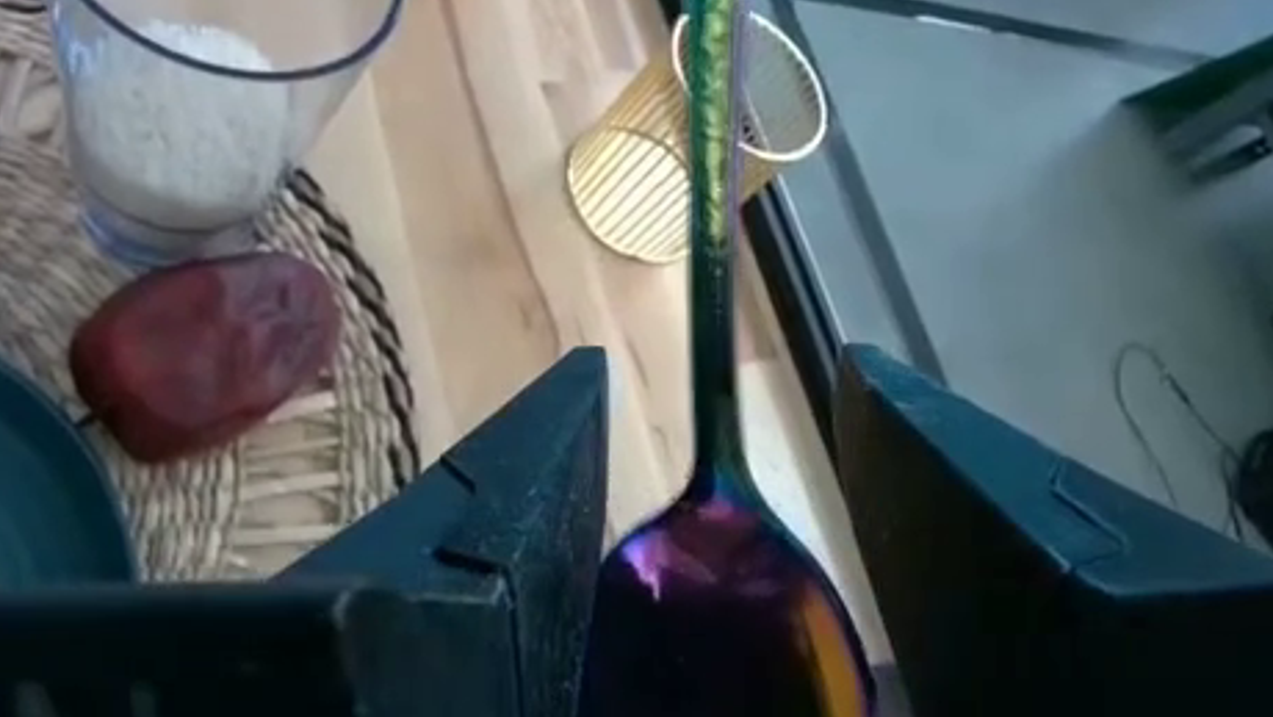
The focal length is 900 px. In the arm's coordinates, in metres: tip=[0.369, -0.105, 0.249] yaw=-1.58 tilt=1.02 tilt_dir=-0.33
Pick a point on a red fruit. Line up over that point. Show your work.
Red fruit: pixel (203, 344)
Where the gripper would land: (335, 667)
Offset right in the picture: about -0.065 m
Offset up in the picture: about 0.075 m
Picture right, in the arm's axes = (cos(yaw), sin(yaw)) = (cos(-1.58), sin(-1.58)) = (-0.009, -1.000)
Picture up, in the arm's axes = (-sin(yaw), cos(yaw)) = (1.000, -0.009)
Move = offset right * picture right + offset up * picture up = -0.065 * (-0.009, -1.000) + 0.075 * (1.000, -0.009) = (0.076, 0.064) m
Target = tip + move = (0.369, -0.105) + (0.076, 0.064) = (0.445, -0.041) m
Length of the move = sqrt(0.076^2 + 0.064^2) = 0.099 m
Already lined up (within 0.02 m)? 0.099 >= 0.02, so no
